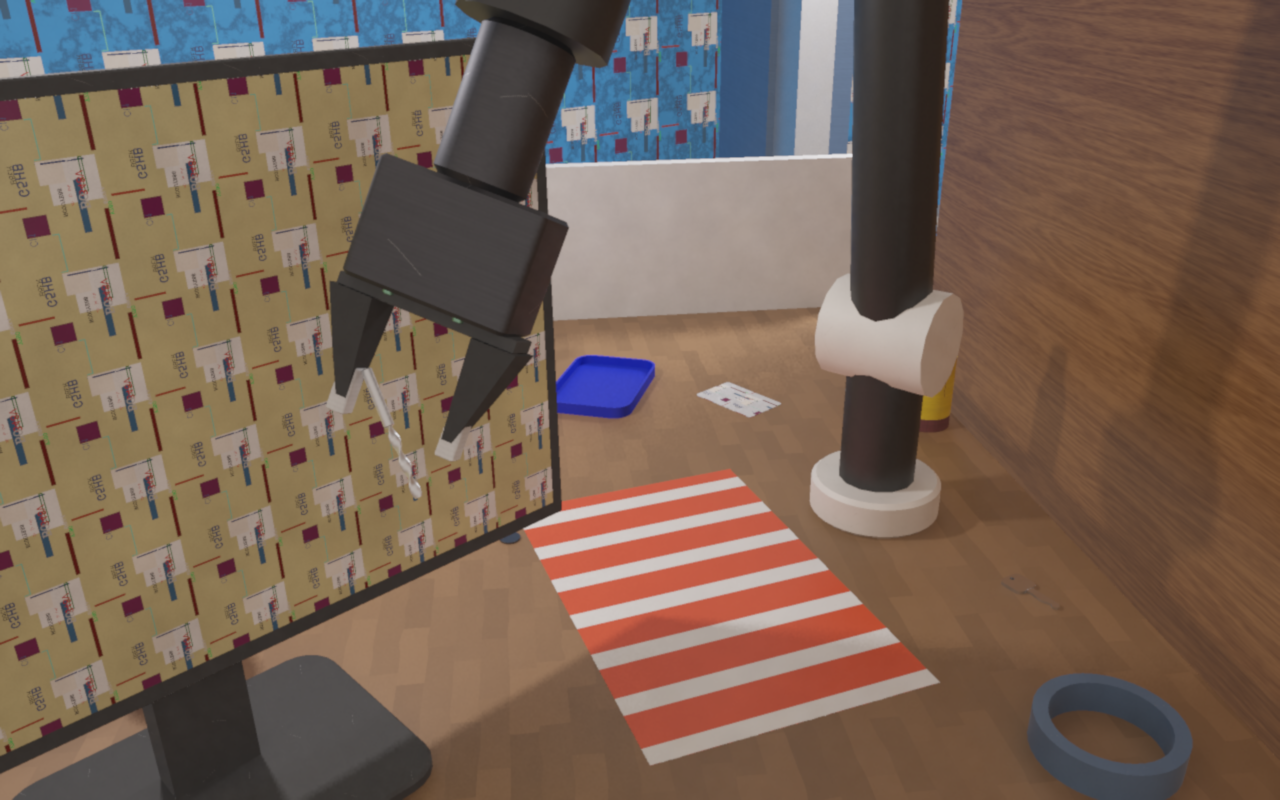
lens-to-tray at [603, 386] distance: 1232 mm
the card at [739, 399] depth from viewpoint: 1199 mm
more remote of the spot at pixel [1187, 759] and the spot at pixel [500, 122]: the spot at pixel [1187, 759]
